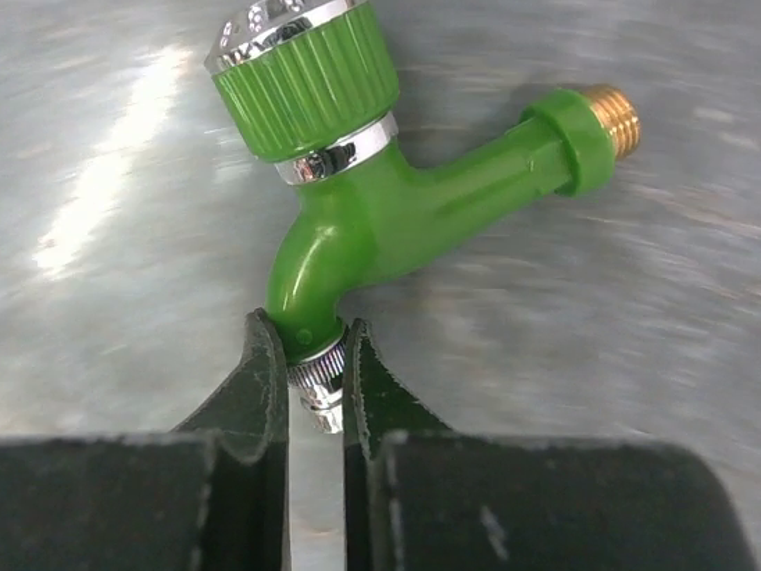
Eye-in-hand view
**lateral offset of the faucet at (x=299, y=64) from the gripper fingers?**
0.004 m left.

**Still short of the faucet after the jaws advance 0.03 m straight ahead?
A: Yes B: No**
B

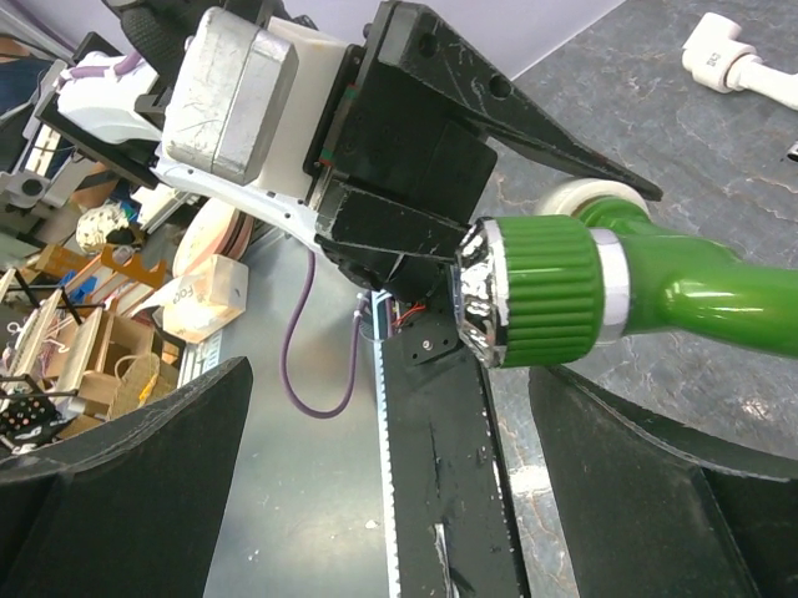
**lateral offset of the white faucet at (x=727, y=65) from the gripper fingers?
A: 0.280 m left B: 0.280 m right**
B

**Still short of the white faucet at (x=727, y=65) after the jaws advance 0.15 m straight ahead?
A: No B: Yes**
B

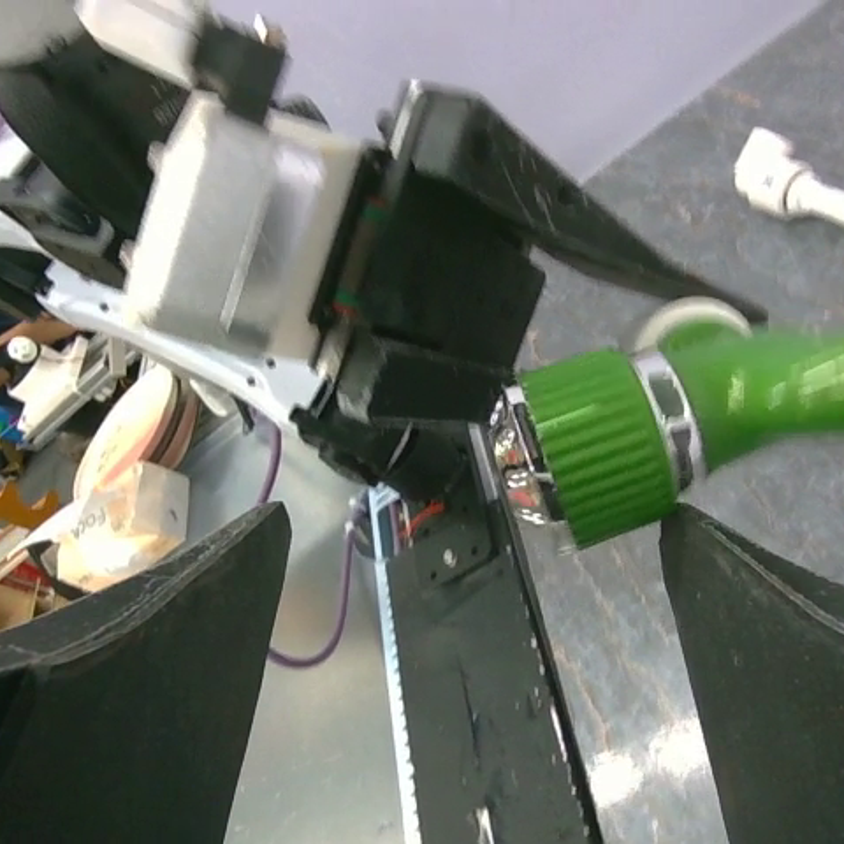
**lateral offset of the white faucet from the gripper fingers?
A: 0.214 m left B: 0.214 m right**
B

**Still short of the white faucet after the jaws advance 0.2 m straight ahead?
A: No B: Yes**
B

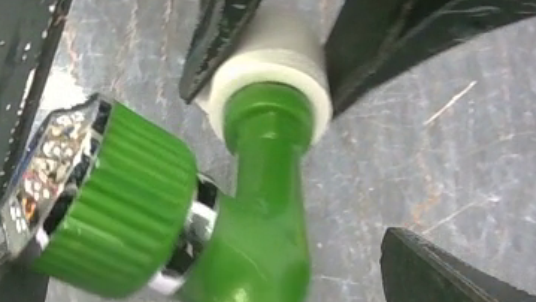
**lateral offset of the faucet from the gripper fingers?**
0.019 m left.

